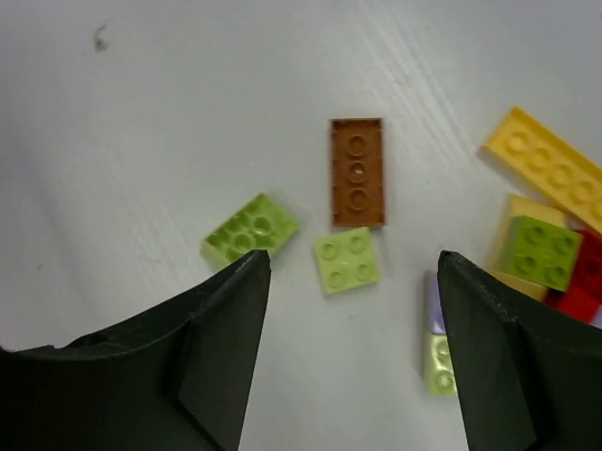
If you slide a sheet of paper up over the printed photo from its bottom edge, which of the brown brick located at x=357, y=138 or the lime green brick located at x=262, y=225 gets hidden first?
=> the lime green brick
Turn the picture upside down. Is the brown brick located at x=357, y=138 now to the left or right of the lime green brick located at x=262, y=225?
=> left
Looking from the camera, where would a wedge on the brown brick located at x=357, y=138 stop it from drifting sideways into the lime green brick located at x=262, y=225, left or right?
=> left
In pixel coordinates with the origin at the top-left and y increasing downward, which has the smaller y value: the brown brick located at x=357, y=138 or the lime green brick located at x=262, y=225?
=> the brown brick
